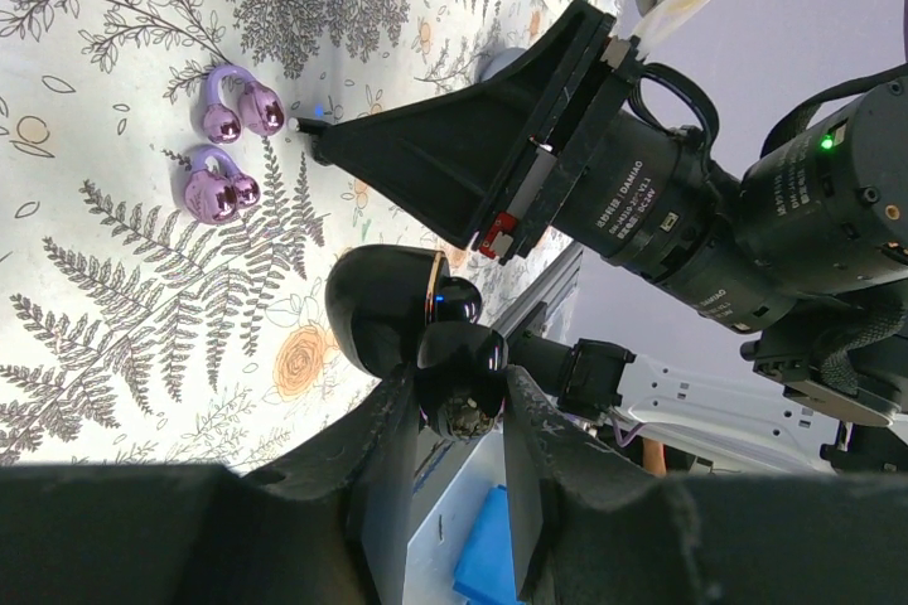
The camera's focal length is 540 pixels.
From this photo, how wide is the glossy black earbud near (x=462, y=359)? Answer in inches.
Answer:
0.8 in
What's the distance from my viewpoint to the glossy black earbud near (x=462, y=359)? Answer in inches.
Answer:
4.8 in
